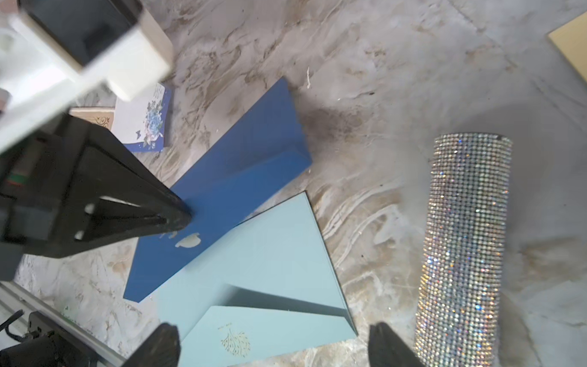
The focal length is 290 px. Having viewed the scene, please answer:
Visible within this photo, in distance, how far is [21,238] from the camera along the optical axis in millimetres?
129

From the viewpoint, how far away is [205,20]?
0.316m

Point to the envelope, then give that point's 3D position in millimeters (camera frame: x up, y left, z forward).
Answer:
[261, 256], at (-62, 31, 266)

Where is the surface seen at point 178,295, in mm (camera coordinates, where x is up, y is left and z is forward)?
(-114, 127, 313)

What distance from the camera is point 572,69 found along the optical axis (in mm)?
173

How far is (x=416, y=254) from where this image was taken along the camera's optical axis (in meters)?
0.207

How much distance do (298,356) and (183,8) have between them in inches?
14.61

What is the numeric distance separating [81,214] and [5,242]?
3.4 cm

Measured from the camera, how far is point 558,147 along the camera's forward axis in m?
0.175

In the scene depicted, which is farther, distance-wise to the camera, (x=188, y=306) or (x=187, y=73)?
(x=187, y=73)

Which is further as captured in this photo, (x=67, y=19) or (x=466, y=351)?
(x=466, y=351)

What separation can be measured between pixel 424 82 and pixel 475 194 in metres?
0.086

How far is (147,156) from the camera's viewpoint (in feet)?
1.156

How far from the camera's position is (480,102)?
19.3 cm

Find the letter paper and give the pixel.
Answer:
(239, 172)

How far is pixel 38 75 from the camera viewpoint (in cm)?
11.6

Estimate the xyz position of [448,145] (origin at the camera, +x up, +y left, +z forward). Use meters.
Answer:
(0.021, -0.088, 0.171)

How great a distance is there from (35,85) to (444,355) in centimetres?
23.6
